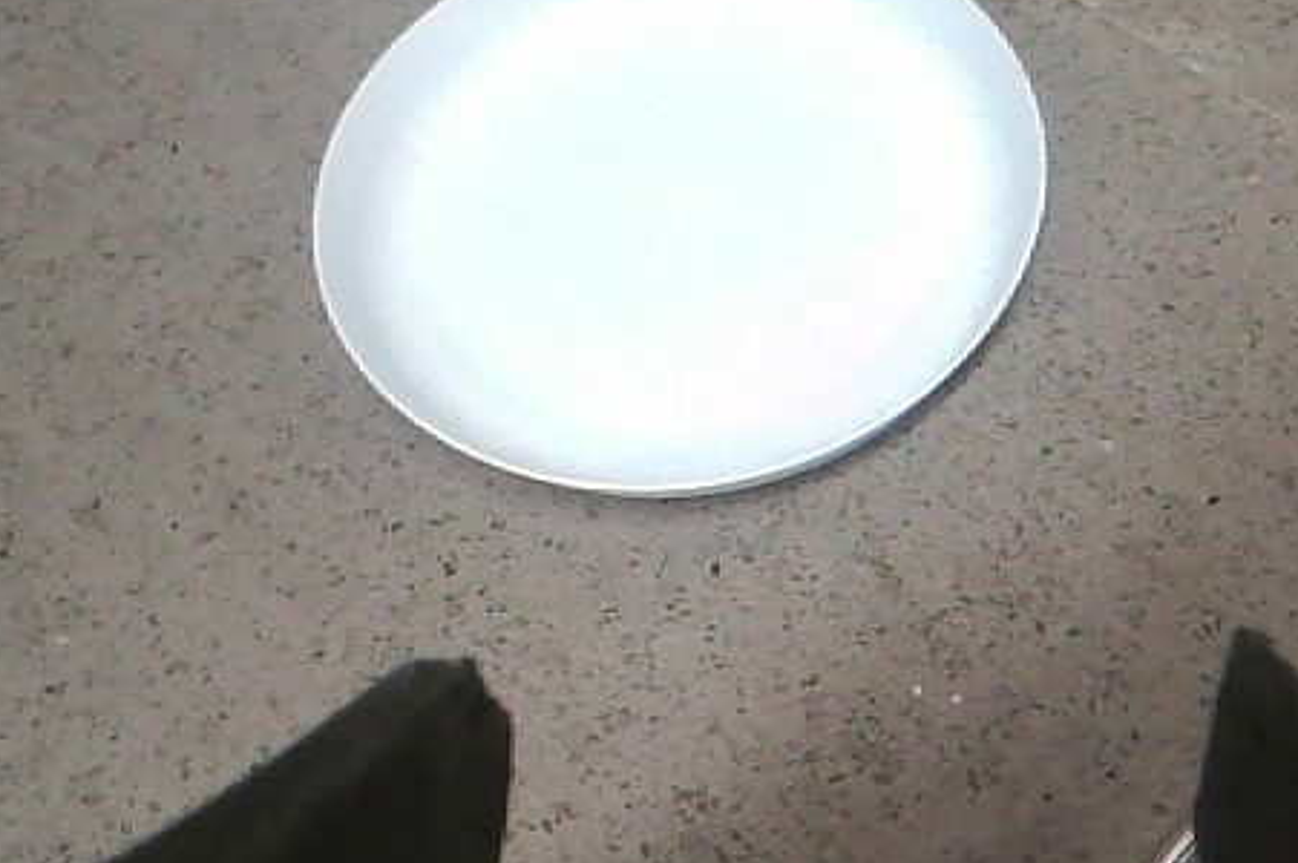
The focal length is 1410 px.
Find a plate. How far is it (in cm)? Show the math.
Pixel: (683, 199)
Edges: (315, 202), (1043, 202)
Apparent size = 1043 - 315 = 728 px
True size ~ 18.3 cm
Depth = focal length * true size / apparent size = 1410 * 18.3 / 728 = 35.4 cm
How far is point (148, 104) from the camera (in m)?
0.405
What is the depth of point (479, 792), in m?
0.110
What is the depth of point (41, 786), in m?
0.309
